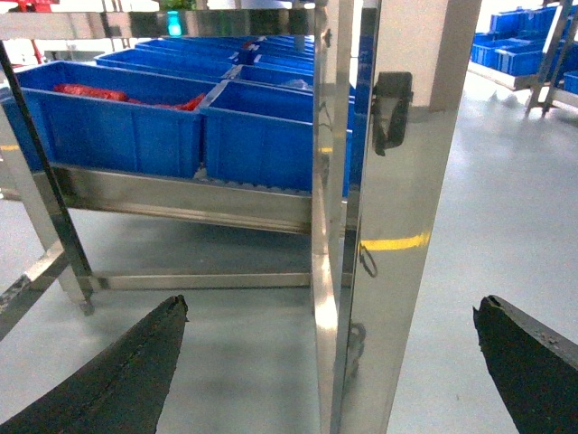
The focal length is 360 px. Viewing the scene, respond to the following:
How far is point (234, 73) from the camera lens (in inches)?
50.00

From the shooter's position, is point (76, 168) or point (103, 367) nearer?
point (103, 367)

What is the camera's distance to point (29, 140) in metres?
0.690

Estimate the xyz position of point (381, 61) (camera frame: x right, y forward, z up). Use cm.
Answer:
(3.4, 14.2, 6.4)

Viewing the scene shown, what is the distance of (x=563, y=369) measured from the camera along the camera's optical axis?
6.9 cm

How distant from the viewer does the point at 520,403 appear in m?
0.082

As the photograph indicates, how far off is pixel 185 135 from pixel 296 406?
2.057 feet

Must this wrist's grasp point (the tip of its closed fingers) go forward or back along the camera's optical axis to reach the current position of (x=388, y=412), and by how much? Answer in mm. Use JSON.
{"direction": "forward", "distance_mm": 178}

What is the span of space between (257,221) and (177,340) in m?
0.805

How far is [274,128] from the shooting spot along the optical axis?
0.830 meters

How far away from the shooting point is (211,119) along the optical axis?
2.650ft

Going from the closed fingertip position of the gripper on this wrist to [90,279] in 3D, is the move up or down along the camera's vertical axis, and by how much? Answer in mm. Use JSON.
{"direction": "down", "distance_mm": 114}

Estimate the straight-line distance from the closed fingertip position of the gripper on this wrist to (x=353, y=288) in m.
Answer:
0.110

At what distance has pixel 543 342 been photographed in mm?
76

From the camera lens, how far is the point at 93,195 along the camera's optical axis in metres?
0.850

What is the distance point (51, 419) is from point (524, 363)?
0.309ft

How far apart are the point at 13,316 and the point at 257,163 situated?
571mm

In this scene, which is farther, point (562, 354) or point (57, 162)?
point (57, 162)

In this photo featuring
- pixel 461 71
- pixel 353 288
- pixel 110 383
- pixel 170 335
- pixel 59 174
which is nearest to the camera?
pixel 110 383

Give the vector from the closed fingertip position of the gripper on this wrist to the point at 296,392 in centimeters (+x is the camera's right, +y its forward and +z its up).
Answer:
(-0.8, 62.4, -31.6)

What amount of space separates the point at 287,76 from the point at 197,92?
51.7 cm

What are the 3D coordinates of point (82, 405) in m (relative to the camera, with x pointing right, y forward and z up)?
(-0.038, 0.064, -0.032)

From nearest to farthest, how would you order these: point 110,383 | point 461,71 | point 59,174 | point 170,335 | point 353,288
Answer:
point 110,383, point 170,335, point 461,71, point 353,288, point 59,174

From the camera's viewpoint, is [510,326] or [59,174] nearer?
[510,326]

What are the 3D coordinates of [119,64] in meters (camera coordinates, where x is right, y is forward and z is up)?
(-0.590, 1.199, 0.535)

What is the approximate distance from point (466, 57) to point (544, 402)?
127mm

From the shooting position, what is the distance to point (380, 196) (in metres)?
0.176
